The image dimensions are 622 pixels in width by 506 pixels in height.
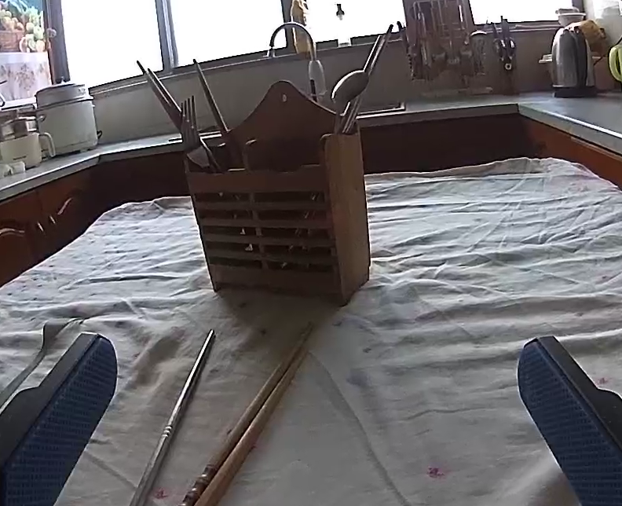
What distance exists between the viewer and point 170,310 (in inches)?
16.70

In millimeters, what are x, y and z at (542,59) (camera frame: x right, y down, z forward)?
(897, -724, 1603)

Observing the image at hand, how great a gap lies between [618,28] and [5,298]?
2.026 metres

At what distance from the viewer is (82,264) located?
587mm

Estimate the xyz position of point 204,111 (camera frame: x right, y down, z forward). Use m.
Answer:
(-0.476, -0.620, 2.054)

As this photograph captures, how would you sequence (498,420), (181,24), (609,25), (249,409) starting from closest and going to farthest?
(498,420) → (249,409) → (609,25) → (181,24)

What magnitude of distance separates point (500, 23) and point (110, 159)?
4.967 feet

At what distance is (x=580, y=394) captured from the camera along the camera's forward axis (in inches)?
3.27

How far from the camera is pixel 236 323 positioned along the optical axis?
39.1cm

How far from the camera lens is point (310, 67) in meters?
1.774

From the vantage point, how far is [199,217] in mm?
444

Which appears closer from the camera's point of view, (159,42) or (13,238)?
(13,238)

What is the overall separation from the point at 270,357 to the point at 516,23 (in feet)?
6.641

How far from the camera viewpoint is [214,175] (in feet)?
1.368

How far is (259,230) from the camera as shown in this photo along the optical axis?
0.415 m

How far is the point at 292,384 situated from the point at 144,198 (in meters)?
1.461

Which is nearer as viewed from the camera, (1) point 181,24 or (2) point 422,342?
(2) point 422,342

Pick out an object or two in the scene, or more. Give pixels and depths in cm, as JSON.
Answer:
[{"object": "metal chopstick", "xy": [165, 444], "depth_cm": 25.4}, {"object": "slatted wooden utensil holder", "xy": [285, 222], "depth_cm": 39.9}, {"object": "wrinkled white cloth", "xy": [501, 287], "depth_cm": 37.8}]
